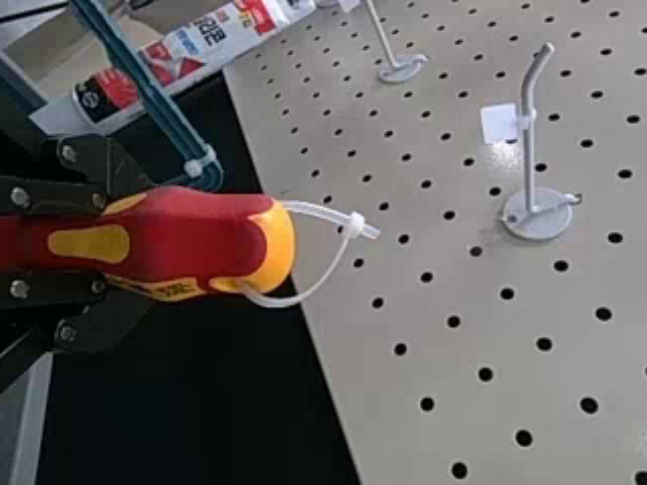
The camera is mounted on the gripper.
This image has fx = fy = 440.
What distance is the spot at (366, 219) from the camera at? (Unit: millimeters) Roughly is fine.
Answer:
276 mm.
What distance is the spot at (189, 158) from the camera at? (Unit: millimeters) Roughly is fine.
Answer:
244 mm.
What distance is the spot at (575, 106) from the camera at? (Unit: millimeters) Roughly is fine.
Answer:
264 mm.
